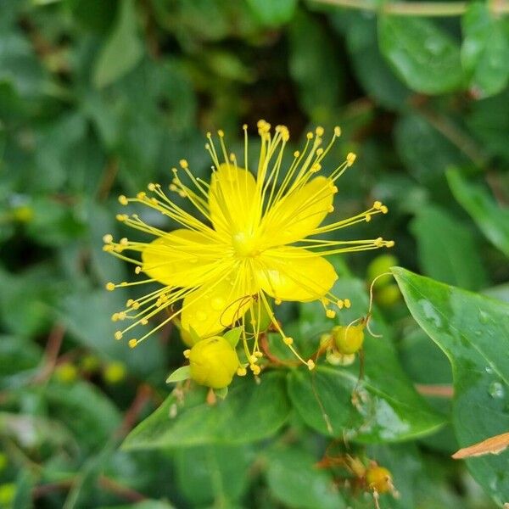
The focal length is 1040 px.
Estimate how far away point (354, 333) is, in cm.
14.7
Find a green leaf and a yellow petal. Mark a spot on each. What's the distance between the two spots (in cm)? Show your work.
Green leaf: pixel (218, 418), depth ~ 15.8 cm
Yellow petal: pixel (294, 274), depth ~ 15.5 cm
Offset in the image plane ~ 2.5 cm
Depth offset = 15.8 - 15.5 = 0.3 cm
Straight-line distance = sqrt(offset in the image plane**2 + depth offset**2) = sqrt(2.5**2 + 0.3**2) = 2.5 cm
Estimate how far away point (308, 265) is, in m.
0.154
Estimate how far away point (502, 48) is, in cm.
19.5
